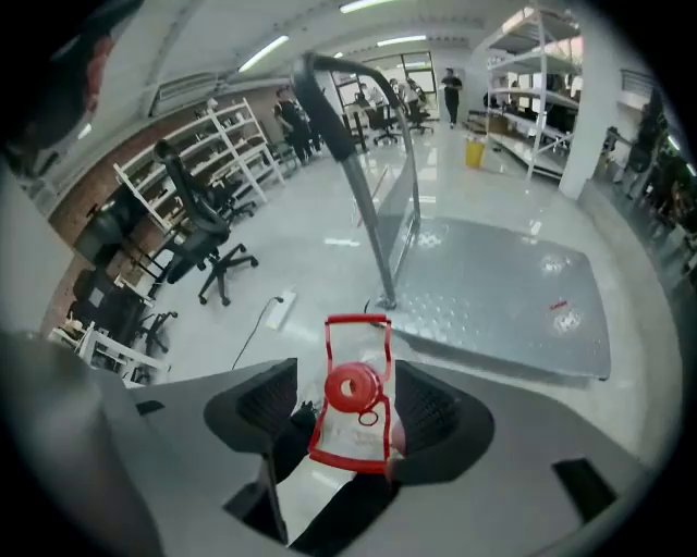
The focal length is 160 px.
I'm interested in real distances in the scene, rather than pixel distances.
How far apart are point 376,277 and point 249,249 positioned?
51.06 inches

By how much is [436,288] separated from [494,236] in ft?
1.43

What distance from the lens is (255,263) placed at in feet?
4.15

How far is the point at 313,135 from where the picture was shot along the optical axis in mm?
2744

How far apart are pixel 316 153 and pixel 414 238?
12.814 feet

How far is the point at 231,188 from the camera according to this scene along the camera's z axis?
1749mm

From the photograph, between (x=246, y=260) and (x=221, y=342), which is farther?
(x=246, y=260)

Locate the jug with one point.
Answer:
[355, 390]

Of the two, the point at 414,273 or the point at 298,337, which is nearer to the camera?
the point at 414,273

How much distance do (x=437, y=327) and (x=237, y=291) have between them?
4.410 ft

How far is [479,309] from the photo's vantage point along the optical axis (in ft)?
1.50

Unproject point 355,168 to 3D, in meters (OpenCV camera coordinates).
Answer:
(0.014, -0.170, 0.217)

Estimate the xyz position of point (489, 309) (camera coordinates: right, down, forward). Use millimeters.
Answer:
(478, 92, 445)

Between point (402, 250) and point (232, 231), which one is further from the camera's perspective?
point (232, 231)

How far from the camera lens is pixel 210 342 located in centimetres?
96.2

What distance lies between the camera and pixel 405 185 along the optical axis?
0.47 meters

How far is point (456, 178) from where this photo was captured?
4.276 feet

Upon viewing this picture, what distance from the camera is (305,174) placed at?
2467mm
